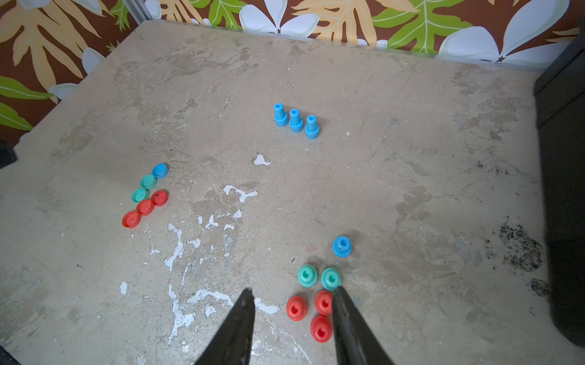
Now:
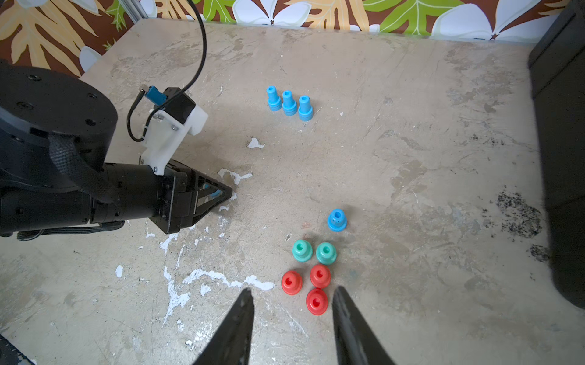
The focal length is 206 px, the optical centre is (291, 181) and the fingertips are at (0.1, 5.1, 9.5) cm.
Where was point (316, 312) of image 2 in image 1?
[320, 340]
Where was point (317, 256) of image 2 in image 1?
[322, 282]
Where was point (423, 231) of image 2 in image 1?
[427, 260]
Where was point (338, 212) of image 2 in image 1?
[344, 239]
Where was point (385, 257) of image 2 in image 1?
[389, 284]
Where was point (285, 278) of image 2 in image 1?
[290, 306]
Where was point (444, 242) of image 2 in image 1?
[446, 272]
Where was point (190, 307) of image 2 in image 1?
[195, 328]
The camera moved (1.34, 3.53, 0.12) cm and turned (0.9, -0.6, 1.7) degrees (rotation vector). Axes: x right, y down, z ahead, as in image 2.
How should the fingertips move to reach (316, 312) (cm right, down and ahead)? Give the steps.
Same point in image 1: (320, 340)
Lens distortion: small, but non-square pixels can throw off triangulation
Depth ≈ 22.7 cm
Right of the camera ≈ 2.7 cm
Down from the camera ≈ 13.5 cm
Offset = (right, down, depth) − fingertips = (2.7, 13.5, 22.7) − (0.1, 5.1, 9.5) = (2.6, 8.4, 13.2) cm
Would closing now pinch that exact spot? no
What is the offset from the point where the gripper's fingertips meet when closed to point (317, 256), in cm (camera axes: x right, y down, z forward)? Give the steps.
Same point in image 1: (322, 282)
Lens distortion: small, but non-square pixels can throw off triangulation
Depth ≈ 25.9 cm
Right of the camera ≈ 3.3 cm
Down from the camera ≈ 8.8 cm
Offset = (right, down, depth) − fingertips = (3.3, 8.8, 25.9) − (0.1, 5.1, 9.5) = (3.2, 3.7, 16.4) cm
Would closing now pinch that exact spot? no
